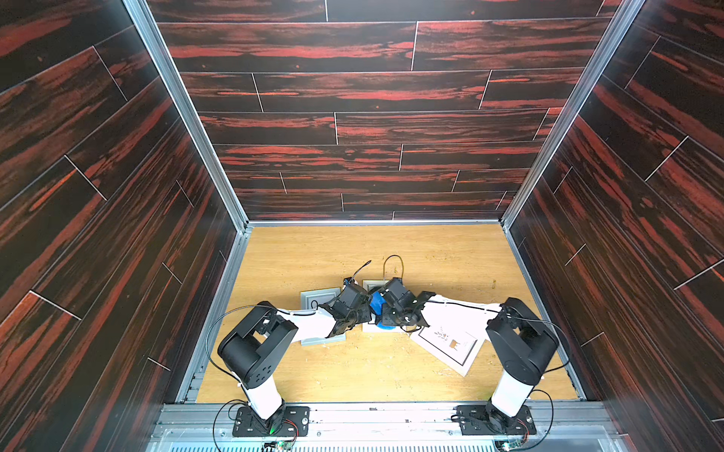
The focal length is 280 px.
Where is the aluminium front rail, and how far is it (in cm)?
(330, 426), 74.8 cm
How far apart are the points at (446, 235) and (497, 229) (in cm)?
23.4
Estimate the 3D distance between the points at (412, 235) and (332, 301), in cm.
56.4
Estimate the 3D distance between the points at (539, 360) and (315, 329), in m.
0.427
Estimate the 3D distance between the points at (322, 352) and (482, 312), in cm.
53.5
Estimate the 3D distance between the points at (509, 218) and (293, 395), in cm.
109.6
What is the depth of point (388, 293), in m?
0.739
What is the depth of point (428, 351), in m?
0.867
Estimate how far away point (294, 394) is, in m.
0.805
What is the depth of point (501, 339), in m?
0.466
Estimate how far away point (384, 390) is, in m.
0.809
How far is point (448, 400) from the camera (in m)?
0.789
